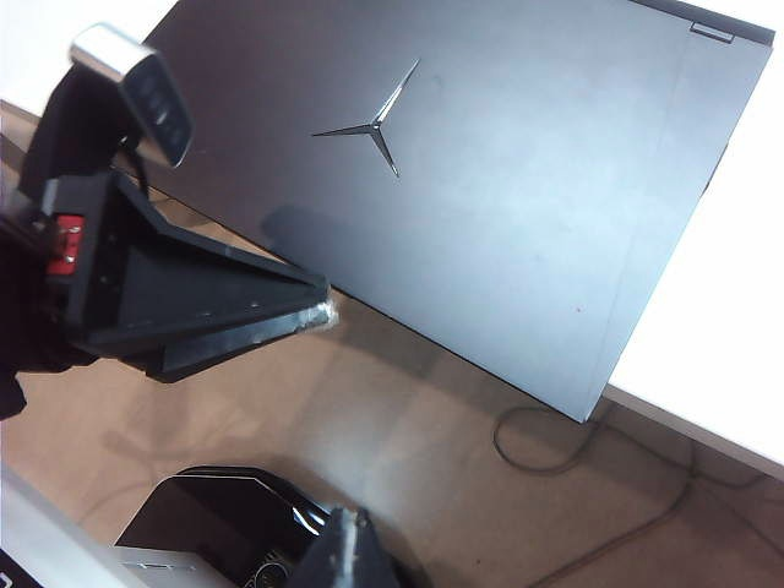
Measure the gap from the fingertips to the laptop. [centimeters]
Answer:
About 25.4 centimeters.
